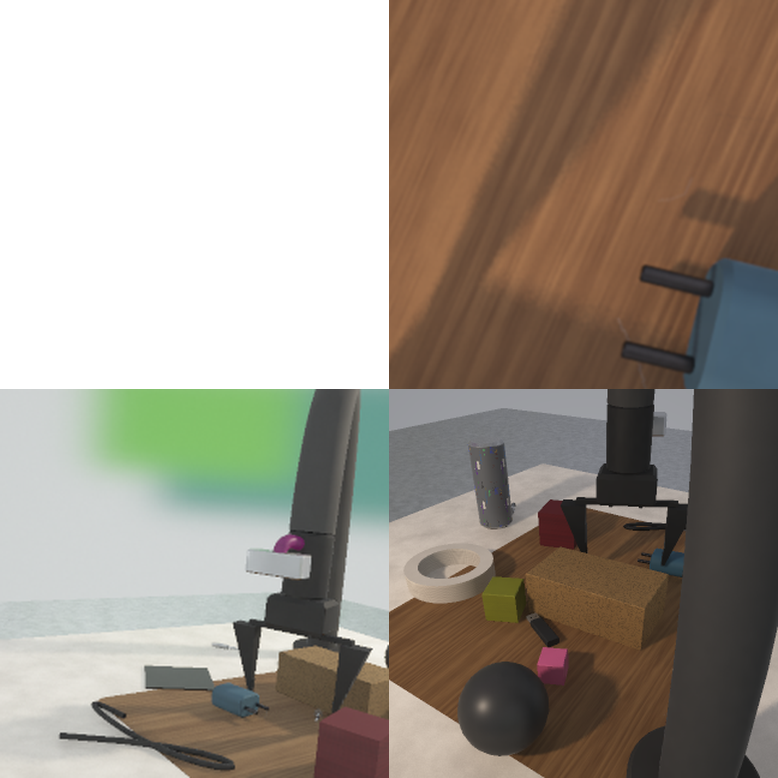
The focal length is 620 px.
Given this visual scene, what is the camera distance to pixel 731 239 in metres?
0.162

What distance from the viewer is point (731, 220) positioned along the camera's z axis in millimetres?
162

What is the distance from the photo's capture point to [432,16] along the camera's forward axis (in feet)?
0.533

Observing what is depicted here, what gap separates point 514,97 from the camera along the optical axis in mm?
162

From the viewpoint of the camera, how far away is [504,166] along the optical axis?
0.162 metres

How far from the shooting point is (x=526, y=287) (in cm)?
16.2

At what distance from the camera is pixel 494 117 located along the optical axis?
162 mm

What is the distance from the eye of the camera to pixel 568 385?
162 millimetres
